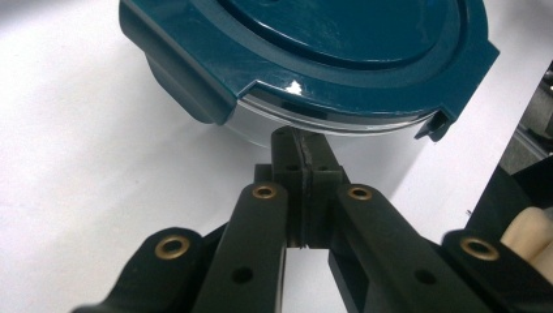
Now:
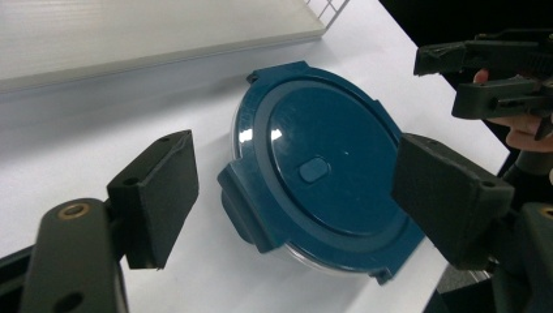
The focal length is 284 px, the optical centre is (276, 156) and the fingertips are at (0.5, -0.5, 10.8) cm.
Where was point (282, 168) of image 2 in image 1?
out of view
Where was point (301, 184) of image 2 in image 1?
[264, 3]
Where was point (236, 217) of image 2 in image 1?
[170, 81]
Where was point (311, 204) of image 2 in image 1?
[285, 27]
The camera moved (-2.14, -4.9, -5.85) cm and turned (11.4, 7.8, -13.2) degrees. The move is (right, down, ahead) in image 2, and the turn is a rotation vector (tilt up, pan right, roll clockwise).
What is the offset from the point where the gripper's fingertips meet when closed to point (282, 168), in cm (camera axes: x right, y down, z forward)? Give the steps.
Same point in image 1: out of view, so can't triangulate
Estimated depth ≈ 15.7 cm
Right of the camera = (x − centre x) × depth / focal length = (282 − 276) × 15.7 / 284 = 0.3 cm
Down from the camera = (y − centre y) × depth / focal length = (168 − 156) × 15.7 / 284 = 0.7 cm
From the fingertips = (right, down, depth) − fingertips = (0.3, 0.7, 15.7) − (0.5, -0.5, 10.8) = (-0.2, 1.2, 4.9) cm
Between the fingers? no
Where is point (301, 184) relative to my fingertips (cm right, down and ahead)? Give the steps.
Same point in image 1: (264, 3)
Lens distortion: small
Corrected for the turn = (264, 3) rotated by (-11.4, -7.8, 13.2) degrees = (254, 65)
Shift in y = 65 − 184 = -119 px
Pixels from centre = 65 − 156 = -91 px
Depth = (focal length × move down − pixels from centre × move ahead) / shift = (284 × (-4.9) − (-91) × (-5.85)) / (-119) = (-1391.6 − 532.35) / (-119) = -1923.95 / (-119) = 16.2 cm
Right of the camera = (x − centre x) × depth / focal length = (301 − 276) × 16.2 / 284 = 1.4 cm
Down from the camera = (y − centre y) × depth / focal length = (184 − 156) × 16.2 / 284 = 1.6 cm
From the fingertips = (right, down, depth) − fingertips = (1.4, 1.6, 16.2) − (0.5, -0.5, 10.8) = (0.9, 2.1, 5.4) cm
Between the fingers? no
